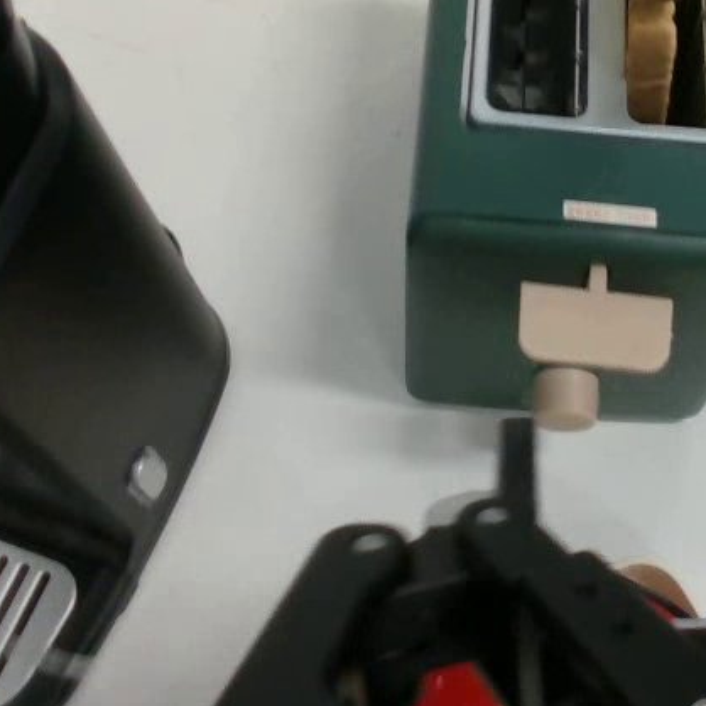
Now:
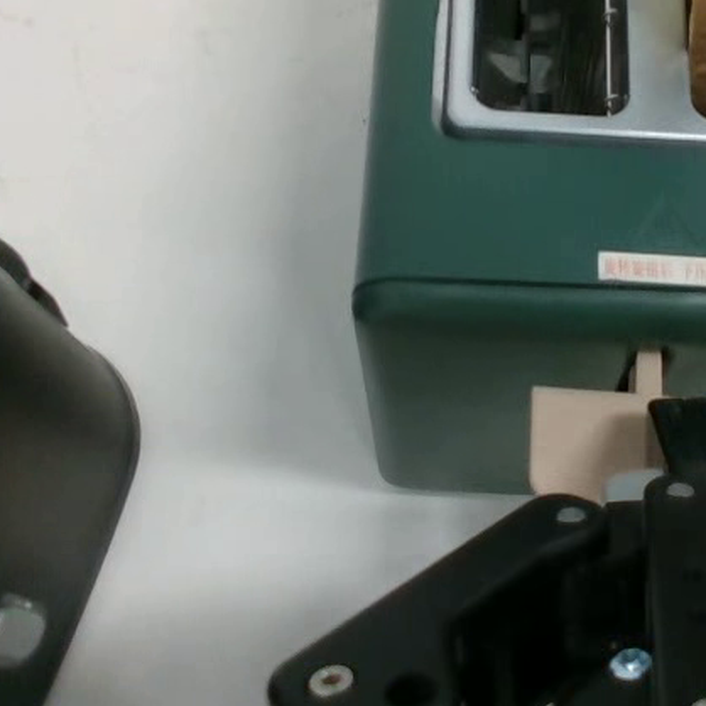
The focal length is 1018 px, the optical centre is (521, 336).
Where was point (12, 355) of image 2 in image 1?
[167, 272]
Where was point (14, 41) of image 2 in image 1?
[130, 65]
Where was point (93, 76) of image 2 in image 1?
[191, 94]
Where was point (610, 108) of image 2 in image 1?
[575, 114]
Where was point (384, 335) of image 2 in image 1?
[425, 251]
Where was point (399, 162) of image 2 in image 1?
[438, 143]
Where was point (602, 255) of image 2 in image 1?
[566, 203]
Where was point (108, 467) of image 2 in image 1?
[210, 372]
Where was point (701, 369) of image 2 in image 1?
[628, 283]
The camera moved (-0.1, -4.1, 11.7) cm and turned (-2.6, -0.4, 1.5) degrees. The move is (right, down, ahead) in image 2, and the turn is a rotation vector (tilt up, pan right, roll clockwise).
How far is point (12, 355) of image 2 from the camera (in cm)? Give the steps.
Same point in image 1: (167, 272)
Lens distortion: small
Without the rotation = (167, 272) rotated by (2.6, 0.4, -1.5) degrees = (172, 235)
Parallax in x = 172 - 12 = 160 px
Pixels from centre = 172 - 521 = -349 px
Depth = (focal length * move right - pixels from centre * move ahead) / parallax = (1018 * (-0.1) - (-349) * 11.7) / 160 = (-101.8 - (-4083.3)) / 160 = 3981.5 / 160 = 24.9 cm
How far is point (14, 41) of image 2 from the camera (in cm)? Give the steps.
Same point in image 1: (130, 65)
Lens distortion: small
Without the rotation = (130, 65) rotated by (2.6, 0.4, -1.5) degrees = (125, 26)
Parallax in x = 125 - 14 = 111 px
Pixels from centre = 125 - 521 = -396 px
Depth = (focal length * move right - pixels from centre * move ahead) / parallax = (1018 * (-0.1) - (-396) * 11.7) / 111 = (-101.8 - (-4633.2)) / 111 = 4531.4 / 111 = 40.8 cm
